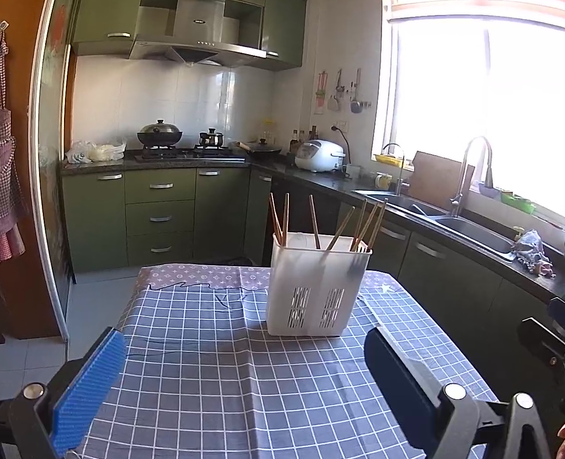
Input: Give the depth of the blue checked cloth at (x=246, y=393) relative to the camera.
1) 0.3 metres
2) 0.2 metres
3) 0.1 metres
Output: 1
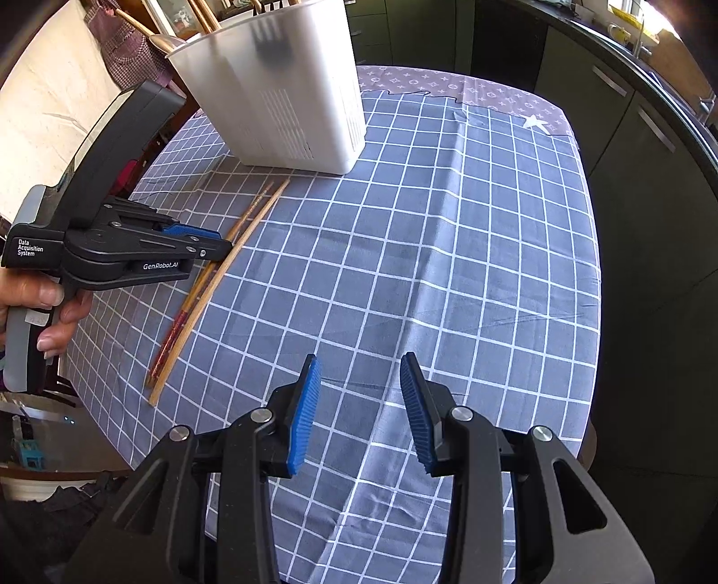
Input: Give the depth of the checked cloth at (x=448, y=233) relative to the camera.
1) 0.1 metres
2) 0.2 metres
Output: 2
